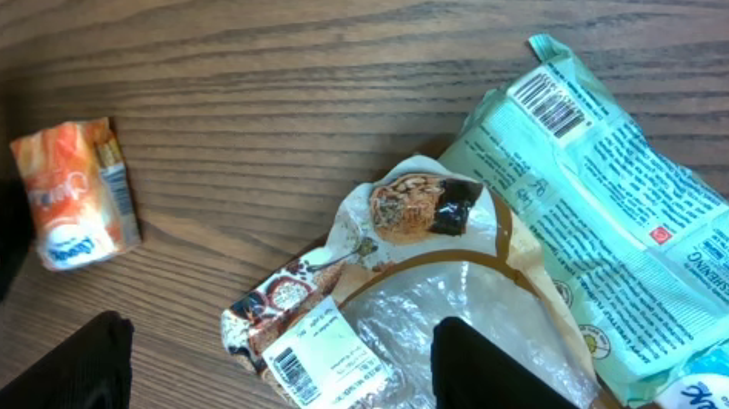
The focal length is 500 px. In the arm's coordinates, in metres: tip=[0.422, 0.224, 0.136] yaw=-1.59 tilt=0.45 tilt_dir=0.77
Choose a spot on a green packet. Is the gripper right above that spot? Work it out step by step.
Green packet: at (669, 269)
Going straight down, the gripper lands at: (383, 220)
Offset right in the image ≈ 0.096 m
Offset up in the image ≈ -0.010 m
Image right, in the arm's axes = (cos(yaw), sin(yaw)) = (cos(-1.59), sin(-1.59)) = (-0.019, -1.000)
Image up, in the arm's axes = (-sin(yaw), cos(yaw)) = (1.000, -0.019)
Move = offset right × image right + offset up × image up = 0.096 × (-0.019, -1.000) + (-0.010) × (1.000, -0.019) = (-0.012, -0.096) m
Goal = tip + move = (0.422, 0.224) + (-0.012, -0.096) = (0.410, 0.128) m
Length of the move = √((-0.012)² + (-0.096)²) = 0.097 m
Lined up (within 0.02 m)? 0.097 ≥ 0.02, so no
